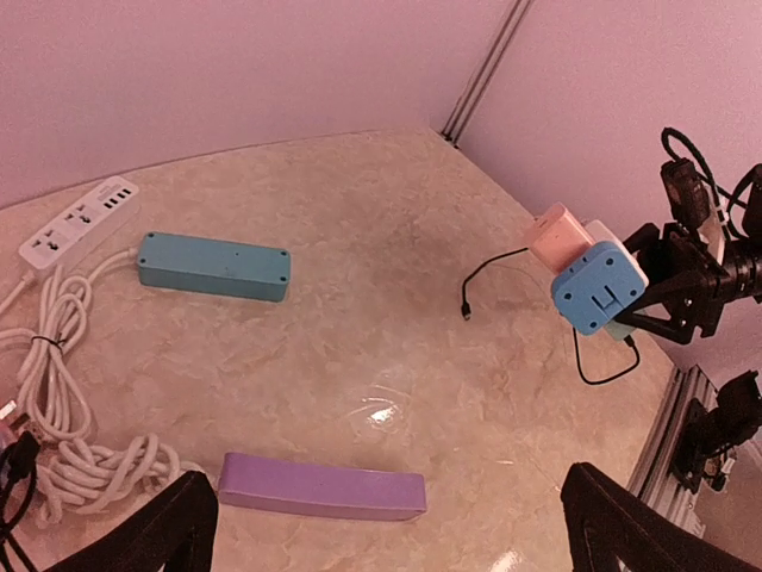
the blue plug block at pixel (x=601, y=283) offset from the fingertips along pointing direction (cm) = 18.7
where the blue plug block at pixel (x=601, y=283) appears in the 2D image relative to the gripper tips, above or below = above
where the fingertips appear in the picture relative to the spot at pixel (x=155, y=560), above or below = above
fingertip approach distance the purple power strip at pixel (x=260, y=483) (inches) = 4.5
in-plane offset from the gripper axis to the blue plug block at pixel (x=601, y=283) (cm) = right 15.9, down 3.2
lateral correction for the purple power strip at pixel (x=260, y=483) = left
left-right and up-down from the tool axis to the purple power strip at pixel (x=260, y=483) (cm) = left 8.6, down 15.2
